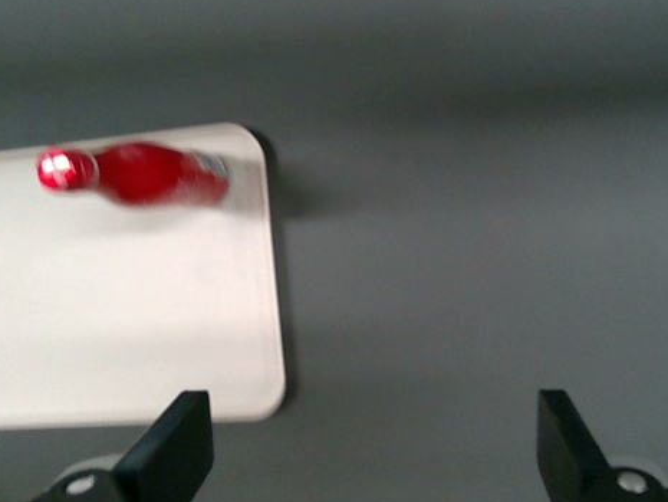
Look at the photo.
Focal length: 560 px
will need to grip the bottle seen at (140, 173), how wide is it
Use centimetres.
It's about 4.4 cm across.
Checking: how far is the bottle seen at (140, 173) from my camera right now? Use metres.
It's 0.385 m away.
